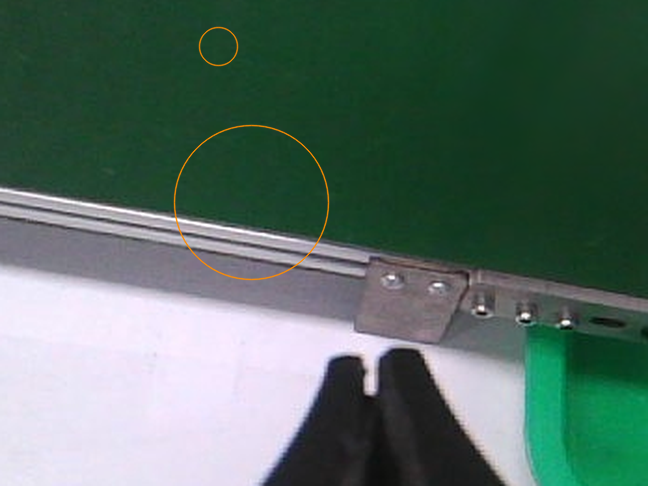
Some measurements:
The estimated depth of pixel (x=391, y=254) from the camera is 298mm.
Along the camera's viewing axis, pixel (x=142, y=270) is 361mm out.
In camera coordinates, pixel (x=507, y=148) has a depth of 316mm.
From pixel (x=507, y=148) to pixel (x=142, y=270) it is 148mm.
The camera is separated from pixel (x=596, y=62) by 334mm.
